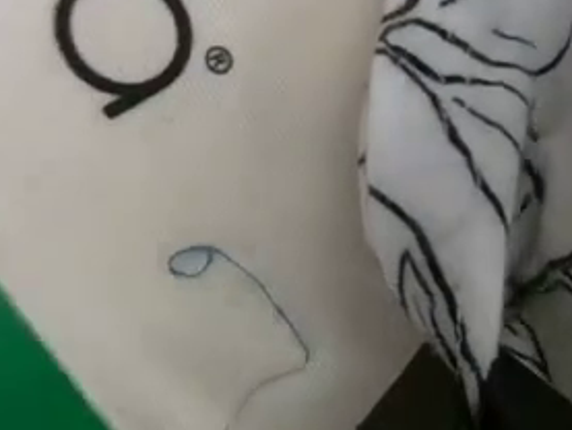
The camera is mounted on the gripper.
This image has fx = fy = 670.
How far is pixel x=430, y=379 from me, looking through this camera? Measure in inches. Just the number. 3.4
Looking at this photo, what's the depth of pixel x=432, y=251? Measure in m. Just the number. 0.099
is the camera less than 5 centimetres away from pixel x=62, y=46 no
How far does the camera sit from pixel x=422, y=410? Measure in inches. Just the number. 3.0
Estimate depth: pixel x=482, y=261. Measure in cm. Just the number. 9.8
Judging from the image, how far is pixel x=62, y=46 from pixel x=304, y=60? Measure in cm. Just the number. 3.6
